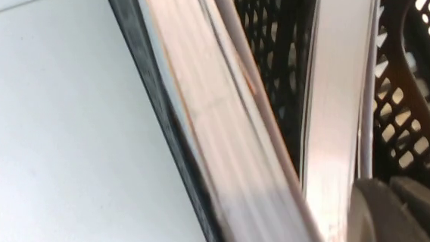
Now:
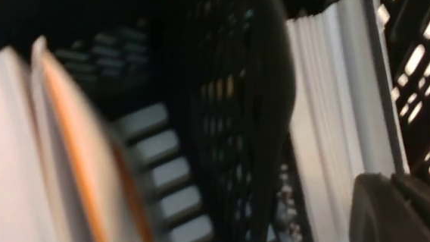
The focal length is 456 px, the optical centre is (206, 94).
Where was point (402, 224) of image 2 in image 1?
on the gripper
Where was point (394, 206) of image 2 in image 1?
on the gripper
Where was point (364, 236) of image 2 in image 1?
on the gripper
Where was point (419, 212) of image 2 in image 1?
on the gripper
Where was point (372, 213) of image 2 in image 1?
on the gripper
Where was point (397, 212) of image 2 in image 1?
on the gripper
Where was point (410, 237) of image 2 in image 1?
on the gripper
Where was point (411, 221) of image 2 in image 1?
on the gripper
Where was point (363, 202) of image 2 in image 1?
on the gripper
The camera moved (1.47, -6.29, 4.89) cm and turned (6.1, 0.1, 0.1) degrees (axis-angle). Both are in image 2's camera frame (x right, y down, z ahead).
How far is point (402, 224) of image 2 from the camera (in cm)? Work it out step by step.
Same point in image 1: it moves with the camera, so can't triangulate
Estimated depth ≈ 8.7 cm
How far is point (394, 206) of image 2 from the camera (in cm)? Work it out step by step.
Same point in image 1: it moves with the camera, so can't triangulate
Estimated depth ≈ 9.4 cm
